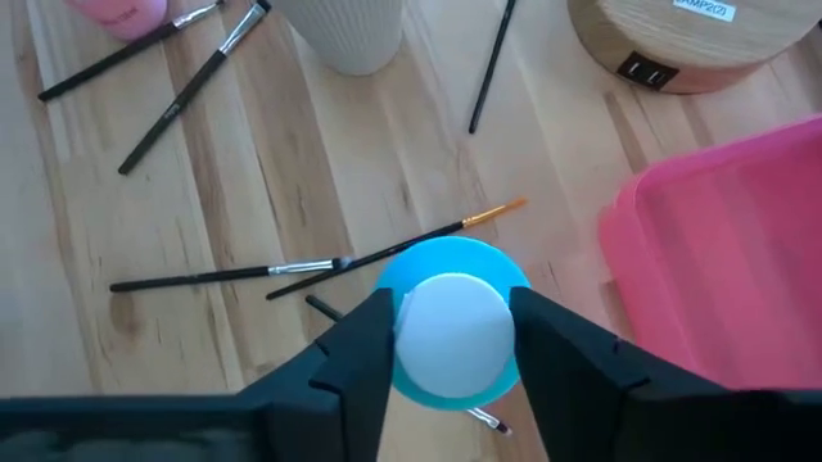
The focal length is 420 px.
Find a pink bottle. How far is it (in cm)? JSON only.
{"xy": [141, 21], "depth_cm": 27.1}
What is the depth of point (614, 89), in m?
0.26
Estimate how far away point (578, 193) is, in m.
0.26
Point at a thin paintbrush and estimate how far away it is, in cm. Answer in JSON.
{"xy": [486, 216], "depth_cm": 25.7}
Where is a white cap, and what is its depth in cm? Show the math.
Location: (455, 321)
Endpoints: (451, 273), (458, 396)
Apparent size = sqrt((458 - 451)^2 + (396 - 273)^2) = 123 px
Actual size: about 2.7 cm
Depth = focal length * actual size / apparent size = 420 * 2.7 / 123 = 9.2 cm
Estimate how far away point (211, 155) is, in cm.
27.2
